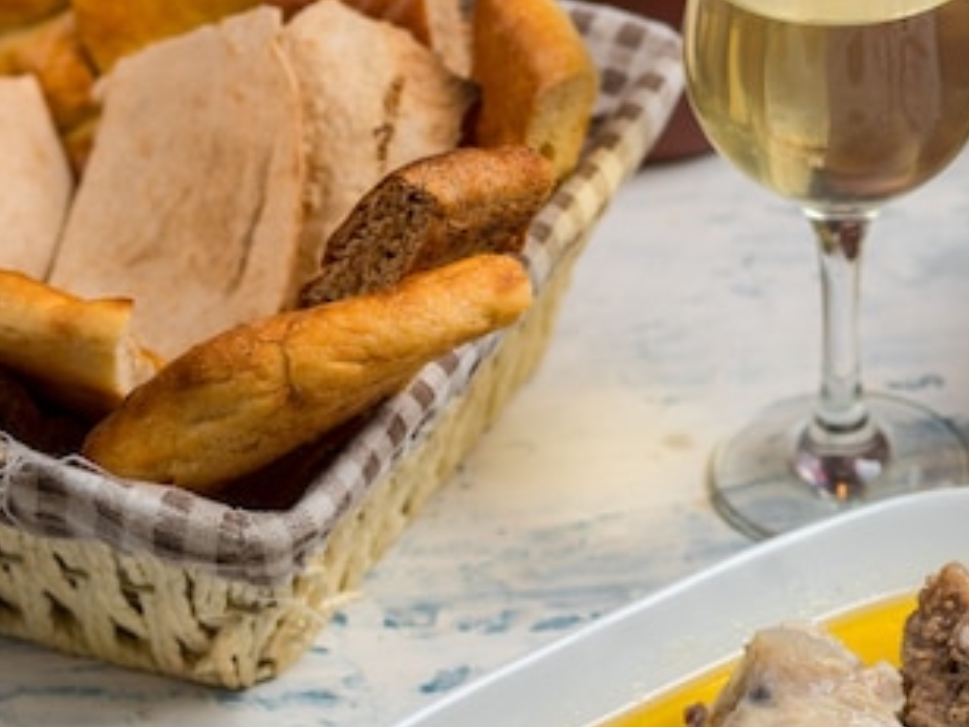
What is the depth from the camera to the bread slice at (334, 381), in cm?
85.7
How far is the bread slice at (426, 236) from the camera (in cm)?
89.5
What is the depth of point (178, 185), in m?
0.964
